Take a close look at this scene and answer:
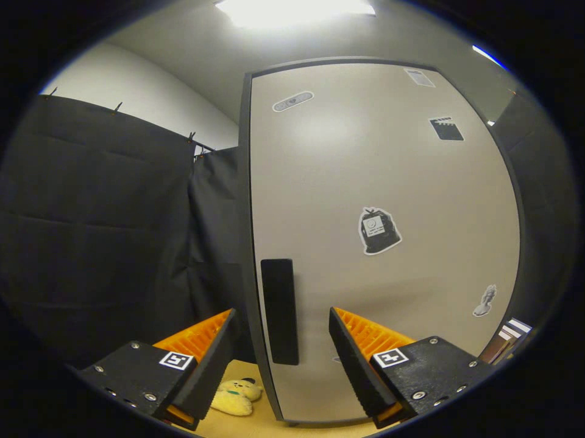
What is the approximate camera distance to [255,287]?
203 millimetres

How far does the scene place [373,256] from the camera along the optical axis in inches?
7.28

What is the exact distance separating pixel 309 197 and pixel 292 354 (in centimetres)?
19.4

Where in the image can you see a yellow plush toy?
[236, 395]

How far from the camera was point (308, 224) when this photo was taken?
20.4 cm

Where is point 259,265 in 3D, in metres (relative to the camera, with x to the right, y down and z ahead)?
(-0.036, 0.059, 0.207)

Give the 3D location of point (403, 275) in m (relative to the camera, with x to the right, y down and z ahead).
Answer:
(0.119, 0.067, 0.175)

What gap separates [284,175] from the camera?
217mm

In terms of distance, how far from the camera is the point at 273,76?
0.249 m

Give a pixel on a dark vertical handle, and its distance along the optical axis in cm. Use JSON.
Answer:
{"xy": [280, 310], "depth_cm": 16.6}

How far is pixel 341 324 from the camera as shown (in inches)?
4.38

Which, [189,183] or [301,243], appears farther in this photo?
[189,183]

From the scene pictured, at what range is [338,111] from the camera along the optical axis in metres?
0.214

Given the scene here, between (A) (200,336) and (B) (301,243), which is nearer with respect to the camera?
(A) (200,336)

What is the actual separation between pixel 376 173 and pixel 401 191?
35mm

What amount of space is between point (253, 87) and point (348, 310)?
390 mm

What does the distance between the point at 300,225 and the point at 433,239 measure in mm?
150

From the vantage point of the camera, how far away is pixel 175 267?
0.845 metres

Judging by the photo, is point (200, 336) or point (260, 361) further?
point (260, 361)
